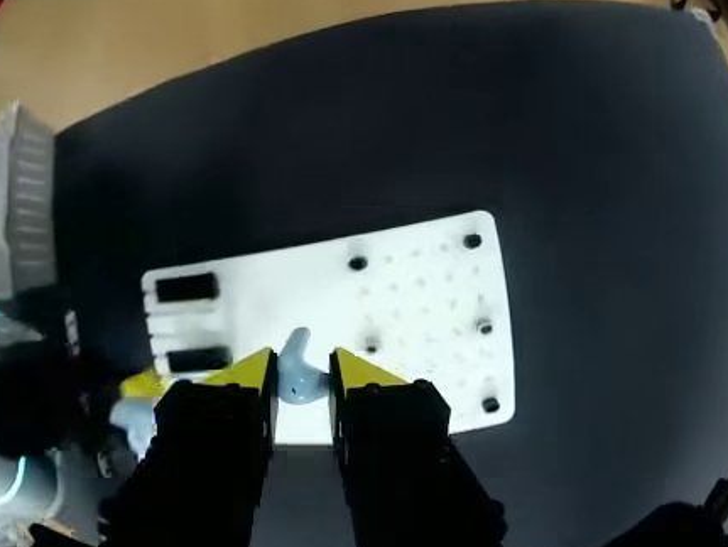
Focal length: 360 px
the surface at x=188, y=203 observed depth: 27.9 cm
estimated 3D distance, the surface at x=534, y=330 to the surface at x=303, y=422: 18.9 cm
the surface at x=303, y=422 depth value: 26.6 cm
